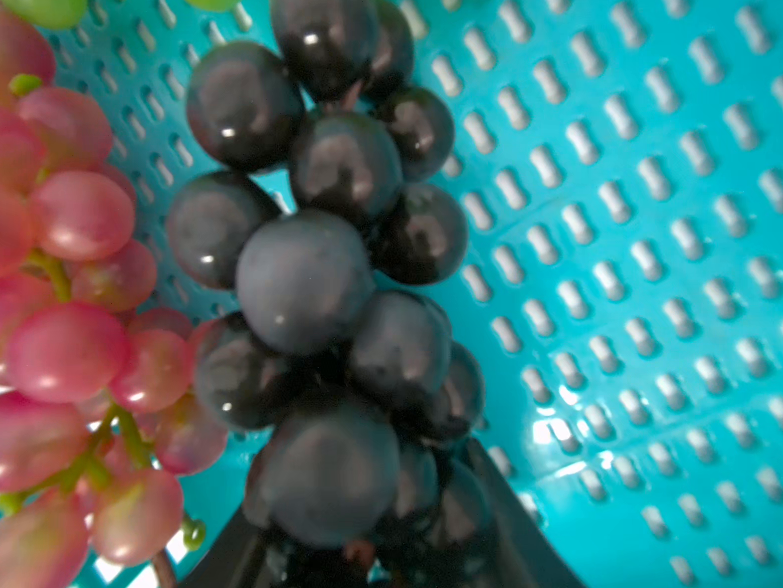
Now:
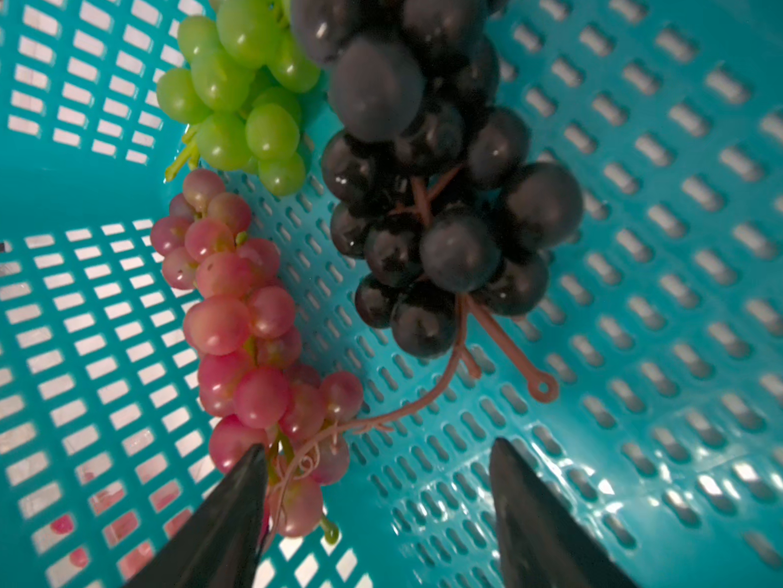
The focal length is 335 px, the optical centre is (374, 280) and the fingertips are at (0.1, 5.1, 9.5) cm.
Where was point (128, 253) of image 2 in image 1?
out of view
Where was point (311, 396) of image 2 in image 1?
[173, 350]
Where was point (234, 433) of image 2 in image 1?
[11, 420]
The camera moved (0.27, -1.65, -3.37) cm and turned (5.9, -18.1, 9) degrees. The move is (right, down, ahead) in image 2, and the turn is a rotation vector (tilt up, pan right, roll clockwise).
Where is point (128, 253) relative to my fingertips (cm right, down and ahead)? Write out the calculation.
Same point in image 1: out of view, so can't triangulate
Depth ~ 16.9 cm
Right of the camera ~ -12.4 cm
Down from the camera ~ -1.2 cm
Offset = (right, down, depth) - fingertips = (-12.4, -1.2, 16.9) - (0.1, 5.1, 9.5) = (-12.5, -6.3, 7.4) cm
Would closing now pinch that exact spot? no
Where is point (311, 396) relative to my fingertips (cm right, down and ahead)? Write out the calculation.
Same point in image 1: (173, 350)
Lens distortion: small, but non-square pixels can throw off triangulation
Depth ~ 12.5 cm
Right of the camera ~ -2.4 cm
Down from the camera ~ 4.0 cm
Offset = (right, down, depth) - fingertips = (-2.4, 4.0, 12.5) - (0.1, 5.1, 9.5) = (-2.5, -1.1, 3.0) cm
Would closing now pinch that exact spot? no
